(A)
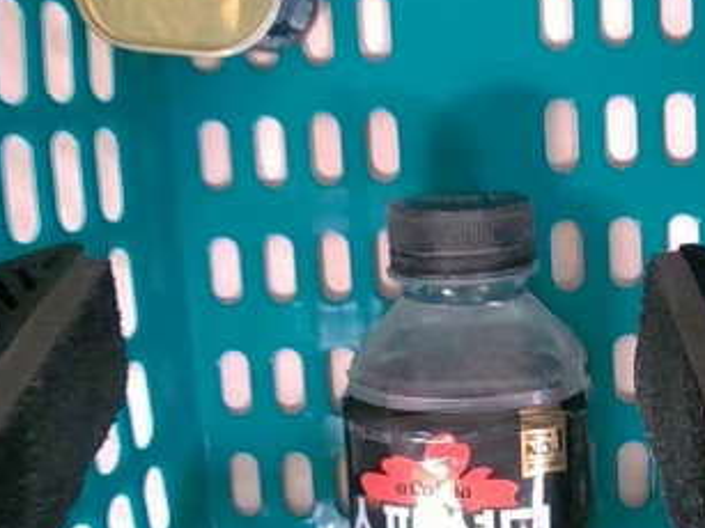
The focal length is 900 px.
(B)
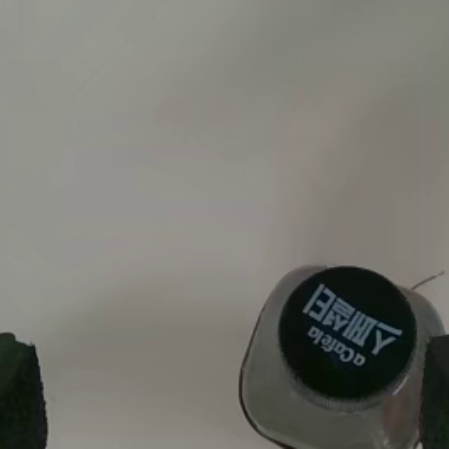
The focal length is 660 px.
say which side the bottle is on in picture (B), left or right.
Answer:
right
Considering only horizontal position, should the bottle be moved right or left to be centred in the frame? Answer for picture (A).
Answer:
left
